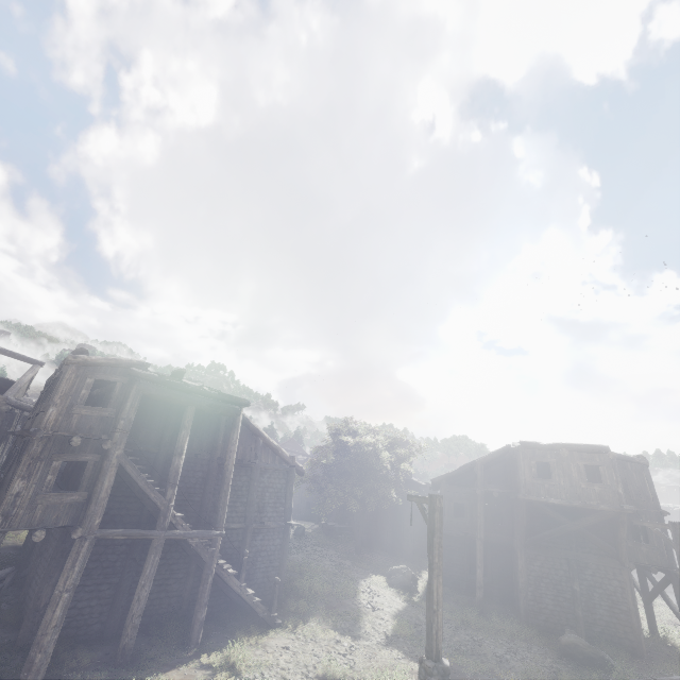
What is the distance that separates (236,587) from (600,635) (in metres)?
18.7

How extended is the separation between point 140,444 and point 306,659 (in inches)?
418

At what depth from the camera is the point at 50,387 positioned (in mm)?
13836

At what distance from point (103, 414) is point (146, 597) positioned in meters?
6.54

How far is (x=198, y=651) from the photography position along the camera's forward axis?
40.6 feet

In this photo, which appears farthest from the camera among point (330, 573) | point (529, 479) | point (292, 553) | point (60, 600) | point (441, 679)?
point (292, 553)

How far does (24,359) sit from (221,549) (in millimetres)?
20701

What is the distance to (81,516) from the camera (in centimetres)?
1134

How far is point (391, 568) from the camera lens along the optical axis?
22953mm

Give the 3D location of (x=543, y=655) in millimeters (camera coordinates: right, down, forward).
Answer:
(9299, 14398, 15539)

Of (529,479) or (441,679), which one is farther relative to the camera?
(529,479)

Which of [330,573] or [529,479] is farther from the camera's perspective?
[330,573]

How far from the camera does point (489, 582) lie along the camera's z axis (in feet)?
77.6

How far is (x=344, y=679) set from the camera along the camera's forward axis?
1173cm

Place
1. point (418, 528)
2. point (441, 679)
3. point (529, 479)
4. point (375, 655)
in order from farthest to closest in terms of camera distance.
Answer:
1. point (418, 528)
2. point (529, 479)
3. point (375, 655)
4. point (441, 679)

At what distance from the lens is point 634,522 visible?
13.2 m

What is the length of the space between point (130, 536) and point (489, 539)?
2148cm

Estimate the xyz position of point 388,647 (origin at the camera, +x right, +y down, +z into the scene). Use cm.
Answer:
(205, 1305, 1442)

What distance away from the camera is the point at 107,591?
12.9 meters

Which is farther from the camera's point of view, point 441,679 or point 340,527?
point 340,527

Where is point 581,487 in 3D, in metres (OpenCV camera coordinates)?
(13.15, 8.01, 18.50)

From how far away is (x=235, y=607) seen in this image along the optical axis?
1573cm

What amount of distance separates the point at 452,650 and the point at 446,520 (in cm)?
919
